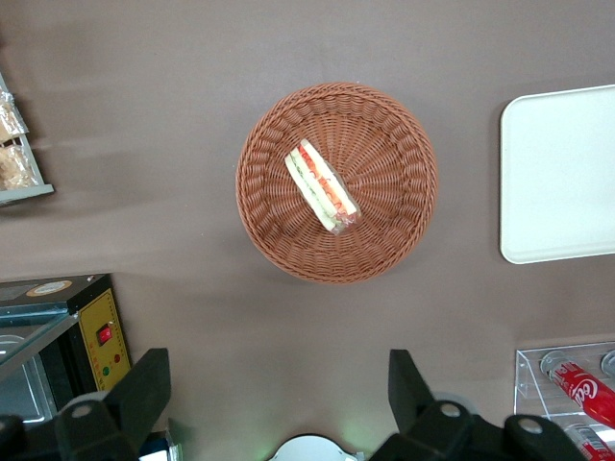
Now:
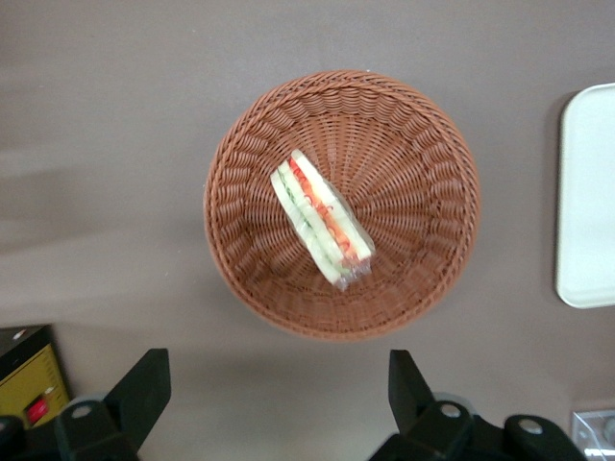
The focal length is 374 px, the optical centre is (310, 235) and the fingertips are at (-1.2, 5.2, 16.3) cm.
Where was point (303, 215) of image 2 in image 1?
[308, 185]
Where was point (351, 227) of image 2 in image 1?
[342, 192]
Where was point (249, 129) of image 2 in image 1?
[270, 123]
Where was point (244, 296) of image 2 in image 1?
[263, 248]
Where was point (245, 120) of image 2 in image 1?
[268, 117]
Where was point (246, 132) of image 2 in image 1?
[268, 125]
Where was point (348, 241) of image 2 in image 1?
[340, 202]
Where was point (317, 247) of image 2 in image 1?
[319, 206]
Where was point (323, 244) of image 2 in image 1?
[323, 204]
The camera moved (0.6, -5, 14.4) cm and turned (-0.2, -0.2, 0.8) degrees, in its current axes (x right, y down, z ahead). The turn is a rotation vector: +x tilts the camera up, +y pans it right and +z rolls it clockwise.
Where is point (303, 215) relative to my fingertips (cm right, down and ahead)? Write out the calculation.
Same point in image 1: (308, 185)
Lens distortion: small
Without the rotation = (308, 185) rotated by (0.2, 0.2, -0.8) degrees = (309, 184)
Shift in y = 184 - 215 = -31 px
Pixels from centre = 184 - 235 = -51 px
Depth = (focal length * move down - pixels from centre * move ahead) / shift = (374 * (-5) - (-51) * 14.4) / (-31) = (-1870 - (-734.4)) / (-31) = -1135.6 / (-31) = 36.6 cm
Right of the camera = (x - centre x) * depth / focal length = (303 - 310) * 36.6 / 374 = -0.7 cm
Down from the camera = (y - centre y) * depth / focal length = (215 - 235) * 36.6 / 374 = -2.0 cm
From the fingertips = (right, down, depth) - fingertips = (-0.7, -2.0, 36.6) - (-1.2, 5.2, 16.3) = (0.5, -7.2, 20.3) cm
Is that point where the fingertips would close? no
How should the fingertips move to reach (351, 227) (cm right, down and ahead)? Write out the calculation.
Same point in image 1: (342, 192)
Lens distortion: small
Without the rotation = (342, 192) rotated by (0.2, 0.2, -0.8) degrees = (343, 190)
Shift in y = 190 - 227 = -37 px
Pixels from centre = 190 - 235 = -45 px
Depth = (focal length * move down - pixels from centre * move ahead) / shift = (374 * (-5) - (-45) * 14.4) / (-37) = (-1870 - (-648)) / (-37) = -1222 / (-37) = 33.0 cm
Right of the camera = (x - centre x) * depth / focal length = (351 - 310) * 33.0 / 374 = 3.6 cm
Down from the camera = (y - centre y) * depth / focal length = (227 - 235) * 33.0 / 374 = -0.7 cm
From the fingertips = (right, down, depth) - fingertips = (3.6, -0.7, 33.0) - (-1.2, 5.2, 16.3) = (4.8, -5.9, 16.7) cm
Is that point where the fingertips would close? no
